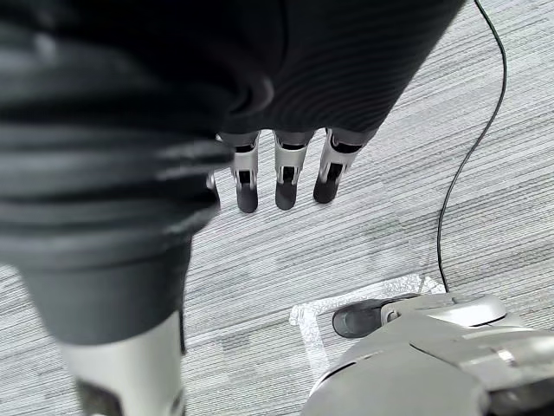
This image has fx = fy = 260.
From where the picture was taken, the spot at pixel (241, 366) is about 582 mm away.
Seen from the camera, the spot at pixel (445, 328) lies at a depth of 172 mm.
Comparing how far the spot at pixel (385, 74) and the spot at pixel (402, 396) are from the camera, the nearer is the spot at pixel (385, 74).
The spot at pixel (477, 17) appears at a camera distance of 528 mm.
